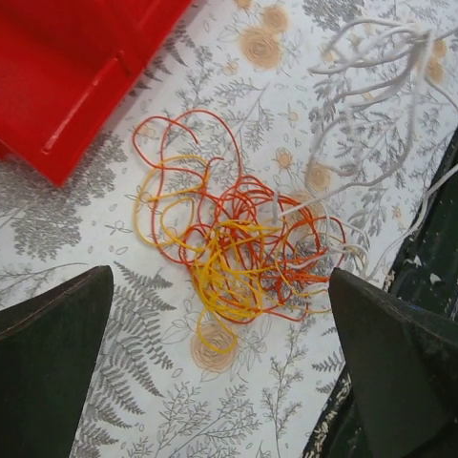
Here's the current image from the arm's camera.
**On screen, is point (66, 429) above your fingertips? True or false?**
false

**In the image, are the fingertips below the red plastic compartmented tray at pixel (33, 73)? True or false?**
true

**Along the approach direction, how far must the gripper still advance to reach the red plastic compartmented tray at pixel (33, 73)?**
about 0.206 m

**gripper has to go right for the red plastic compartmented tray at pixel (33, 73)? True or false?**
false

